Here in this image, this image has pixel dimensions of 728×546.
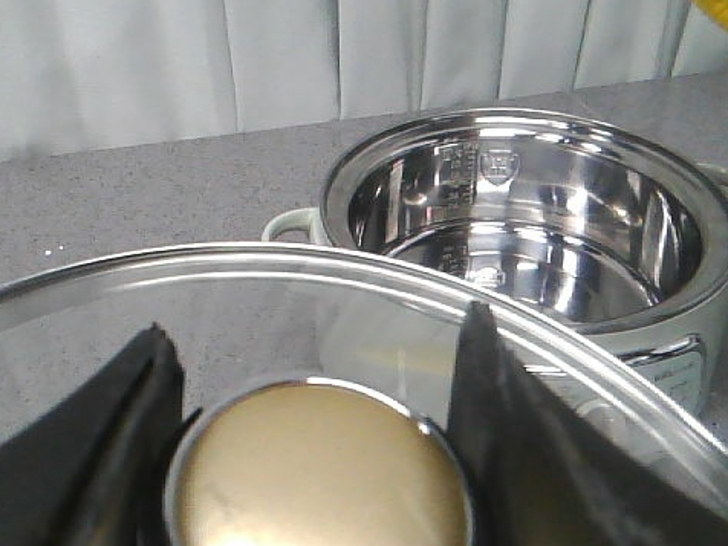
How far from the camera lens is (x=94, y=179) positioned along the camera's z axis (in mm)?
734

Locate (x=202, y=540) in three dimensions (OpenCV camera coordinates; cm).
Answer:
(-1.9, 3.1, 9.0)

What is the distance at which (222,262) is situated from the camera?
209 millimetres

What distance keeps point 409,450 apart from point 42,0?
2.314 feet

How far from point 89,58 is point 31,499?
0.73 m

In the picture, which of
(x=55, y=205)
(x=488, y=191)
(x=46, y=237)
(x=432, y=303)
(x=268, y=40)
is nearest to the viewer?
(x=432, y=303)

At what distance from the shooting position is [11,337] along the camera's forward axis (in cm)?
19.1

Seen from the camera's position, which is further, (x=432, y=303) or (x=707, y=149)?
(x=707, y=149)

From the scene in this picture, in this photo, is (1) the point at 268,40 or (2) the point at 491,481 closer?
(2) the point at 491,481

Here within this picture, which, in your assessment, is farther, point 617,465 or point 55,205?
point 55,205

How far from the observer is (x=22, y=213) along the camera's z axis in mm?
684

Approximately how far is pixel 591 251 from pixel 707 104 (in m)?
0.42

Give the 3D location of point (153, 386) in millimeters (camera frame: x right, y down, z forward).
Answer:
(-29, 15, 103)

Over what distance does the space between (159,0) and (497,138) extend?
37.5 centimetres

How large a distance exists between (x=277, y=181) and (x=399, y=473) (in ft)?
2.11

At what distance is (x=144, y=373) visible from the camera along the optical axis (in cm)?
10.2

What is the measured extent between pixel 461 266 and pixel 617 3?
453 mm

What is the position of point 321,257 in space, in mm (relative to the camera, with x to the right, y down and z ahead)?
(-12, -4, 208)

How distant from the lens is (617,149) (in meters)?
0.50

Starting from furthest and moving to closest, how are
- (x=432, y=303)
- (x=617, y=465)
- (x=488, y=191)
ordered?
(x=488, y=191) → (x=432, y=303) → (x=617, y=465)

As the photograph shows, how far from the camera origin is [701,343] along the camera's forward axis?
0.38m

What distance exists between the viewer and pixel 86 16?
0.69 meters

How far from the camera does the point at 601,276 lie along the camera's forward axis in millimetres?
521
